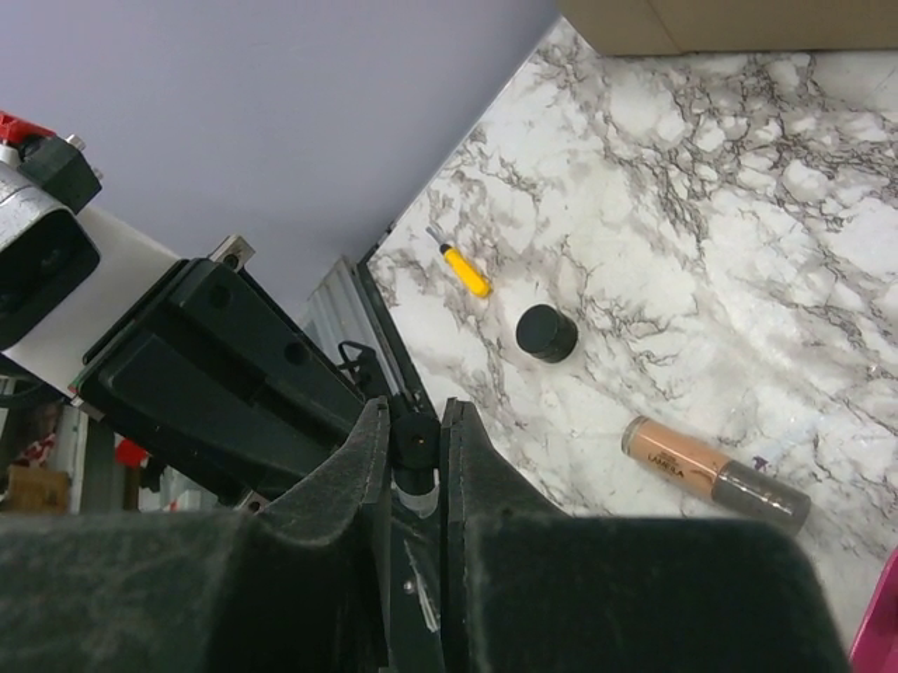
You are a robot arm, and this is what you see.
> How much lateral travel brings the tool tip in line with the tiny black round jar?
8.6 cm to the right
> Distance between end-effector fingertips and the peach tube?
approx. 26.8 cm
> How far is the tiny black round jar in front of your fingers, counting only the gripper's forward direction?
approx. 22.7 cm
